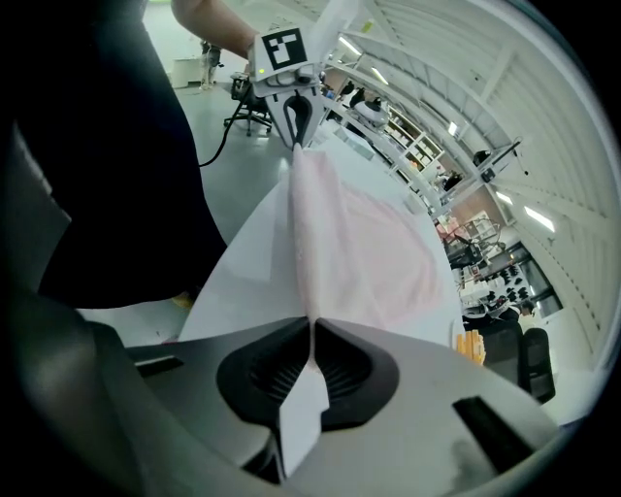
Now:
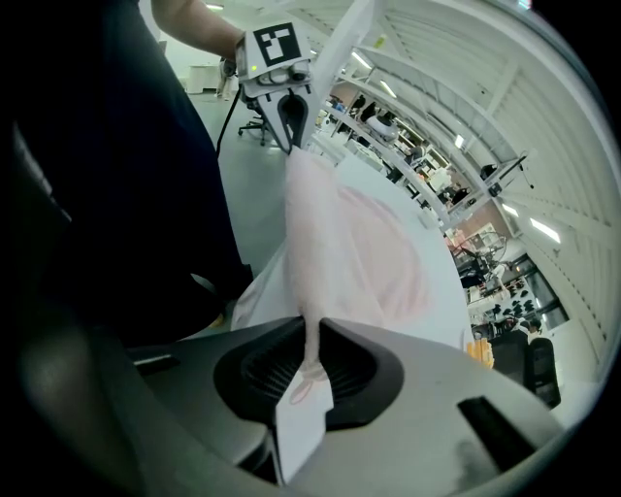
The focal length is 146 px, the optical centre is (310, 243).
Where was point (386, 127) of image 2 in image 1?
[375, 112]
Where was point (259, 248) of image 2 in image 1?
hidden
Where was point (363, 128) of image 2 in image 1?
[351, 114]
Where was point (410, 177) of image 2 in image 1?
[402, 164]
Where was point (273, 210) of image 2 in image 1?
[260, 201]
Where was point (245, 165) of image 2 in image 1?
[232, 157]
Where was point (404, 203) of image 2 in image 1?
[389, 187]
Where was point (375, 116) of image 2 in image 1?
[364, 102]
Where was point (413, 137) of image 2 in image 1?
[406, 124]
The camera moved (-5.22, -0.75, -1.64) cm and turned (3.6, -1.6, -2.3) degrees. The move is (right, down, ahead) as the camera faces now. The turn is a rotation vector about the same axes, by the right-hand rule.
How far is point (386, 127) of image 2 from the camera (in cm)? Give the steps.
In image 1: (375, 112)
Lens distortion: too large to triangulate
Depth ≈ 113.5 cm
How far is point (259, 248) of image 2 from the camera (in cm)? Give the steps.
In image 1: hidden, so can't triangulate
Depth ≈ 102.0 cm
